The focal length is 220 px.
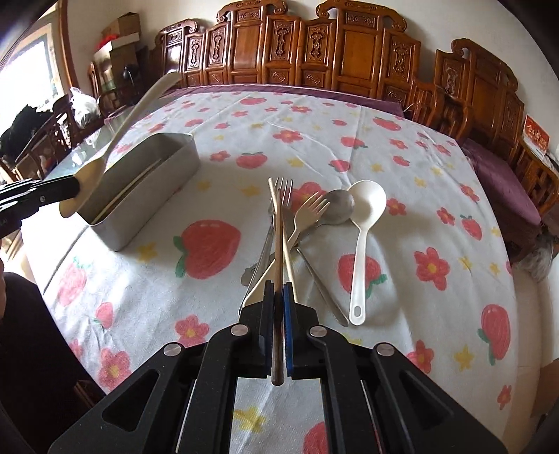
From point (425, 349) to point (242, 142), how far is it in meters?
0.42

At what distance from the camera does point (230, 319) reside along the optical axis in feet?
0.59

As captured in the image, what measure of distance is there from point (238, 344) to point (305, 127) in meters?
0.43

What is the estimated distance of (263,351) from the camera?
7.1 centimetres

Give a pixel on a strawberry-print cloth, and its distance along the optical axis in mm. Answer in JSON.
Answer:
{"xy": [210, 248], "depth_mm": 229}

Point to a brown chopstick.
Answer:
[278, 238]

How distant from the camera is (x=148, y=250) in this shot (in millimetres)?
228

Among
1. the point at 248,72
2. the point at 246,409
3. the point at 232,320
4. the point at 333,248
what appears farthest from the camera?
the point at 248,72

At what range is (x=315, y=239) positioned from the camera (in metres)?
0.23

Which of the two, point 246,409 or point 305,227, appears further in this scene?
point 305,227

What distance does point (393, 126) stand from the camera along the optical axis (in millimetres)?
446

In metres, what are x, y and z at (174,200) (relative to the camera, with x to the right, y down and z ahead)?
(-0.149, -0.051, 0.281)

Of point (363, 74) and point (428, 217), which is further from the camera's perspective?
point (363, 74)

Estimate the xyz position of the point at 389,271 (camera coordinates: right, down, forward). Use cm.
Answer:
(11.9, 3.8, 20.6)

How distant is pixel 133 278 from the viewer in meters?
0.20

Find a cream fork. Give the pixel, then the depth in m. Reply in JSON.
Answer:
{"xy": [309, 210], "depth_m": 0.239}

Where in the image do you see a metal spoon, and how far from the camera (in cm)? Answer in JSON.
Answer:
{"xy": [340, 206], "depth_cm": 24.1}

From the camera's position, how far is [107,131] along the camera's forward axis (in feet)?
1.86

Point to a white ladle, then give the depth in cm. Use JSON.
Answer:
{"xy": [365, 217], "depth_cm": 24.1}

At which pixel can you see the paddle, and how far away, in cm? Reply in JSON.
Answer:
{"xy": [143, 103], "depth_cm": 11.9}

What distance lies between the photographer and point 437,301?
0.586 ft

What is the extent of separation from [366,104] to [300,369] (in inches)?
44.02

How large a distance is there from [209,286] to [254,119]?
0.40m
